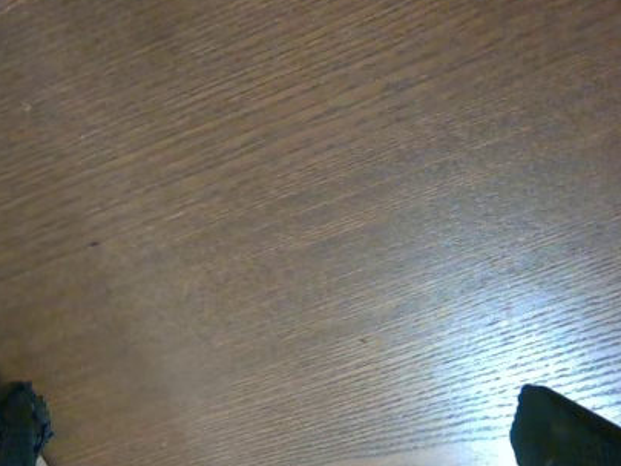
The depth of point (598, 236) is 234 mm.
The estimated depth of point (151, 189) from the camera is 218 mm.
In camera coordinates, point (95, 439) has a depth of 249 mm.
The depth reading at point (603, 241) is 235 mm.
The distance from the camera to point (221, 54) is 206 mm.
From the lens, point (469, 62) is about 212 mm away.
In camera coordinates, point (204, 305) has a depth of 233 mm.
